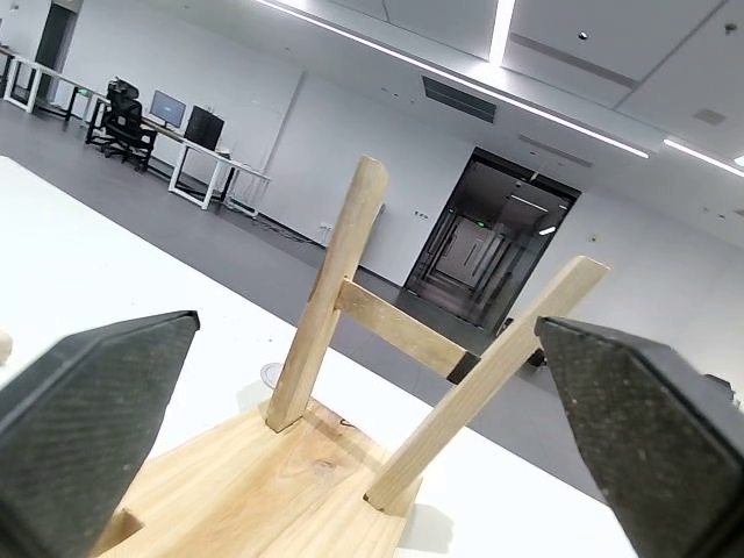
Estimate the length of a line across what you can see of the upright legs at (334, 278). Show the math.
Real size ~ 20.8 cm
Opposite edges: (277, 431), (378, 161)
Apparent size = sqrt((378 - 277)**2 + (431 - 161)**2) = 288 px
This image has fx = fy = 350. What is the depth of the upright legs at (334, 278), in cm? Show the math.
Distance = focal length * real size / apparent size = 350 * 20.8 / 288 = 25.3 cm
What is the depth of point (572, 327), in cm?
8.1
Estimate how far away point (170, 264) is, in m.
0.497
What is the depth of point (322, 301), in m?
0.259
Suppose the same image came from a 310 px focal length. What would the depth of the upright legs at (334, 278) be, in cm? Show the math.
Distance = focal length * real size / apparent size = 310 * 20.8 / 288 = 22.4 cm
